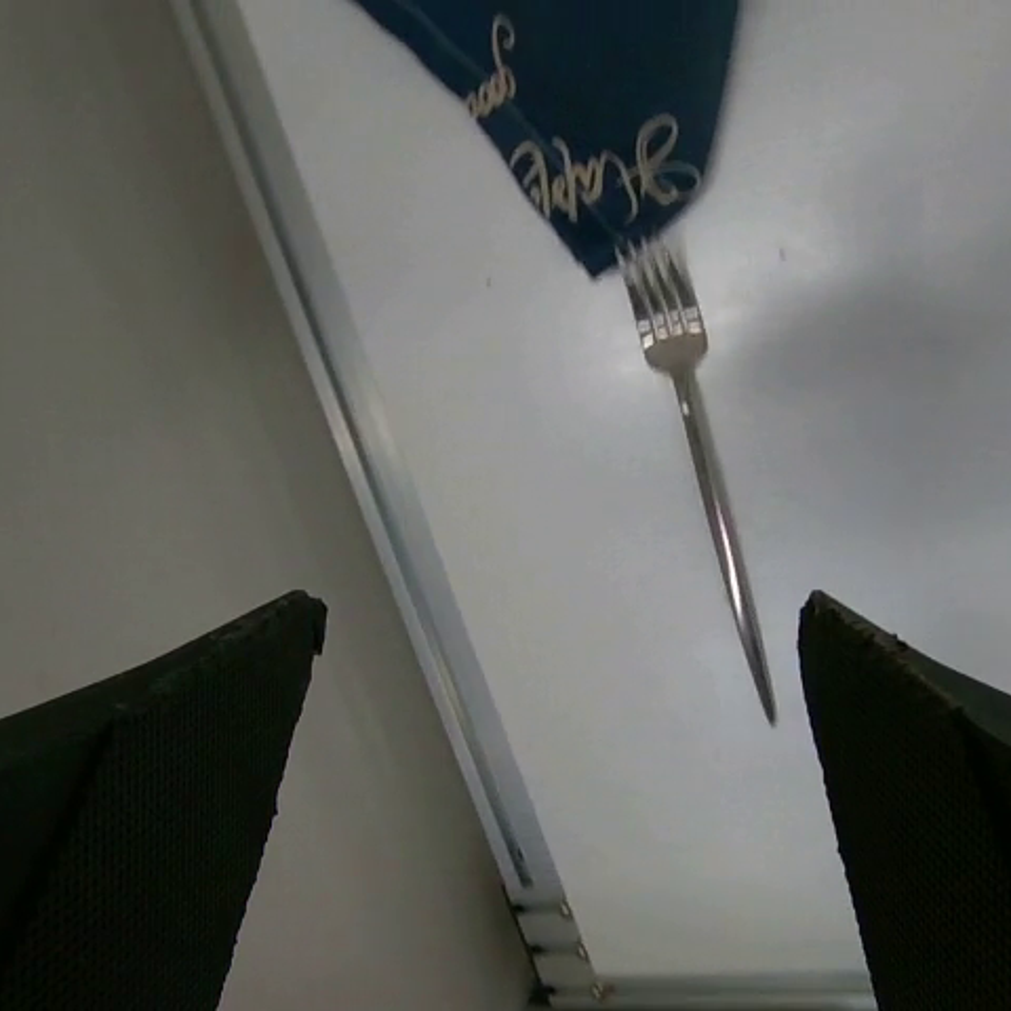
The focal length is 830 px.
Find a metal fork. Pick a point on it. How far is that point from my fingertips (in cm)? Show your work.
Where the fingertips would meet: at (551, 606), depth ≈ 14.9 cm
Metal fork: at (672, 331), depth ≈ 34.7 cm
Forward = object depth − fingertip depth = 34.7 − 14.9 = 19.8 cm
Right of the fingertips ≈ 4.3 cm
Down from the fingertips ≈ -9.3 cm
Distance = √(forward² + right² + down²) = √(19.8² + 4.3² + (-9.3)²) = 22.3 cm
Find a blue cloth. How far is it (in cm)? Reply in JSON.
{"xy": [592, 93], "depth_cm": 31.6}
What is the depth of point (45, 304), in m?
0.330
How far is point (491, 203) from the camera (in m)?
0.358
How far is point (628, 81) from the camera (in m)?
0.311
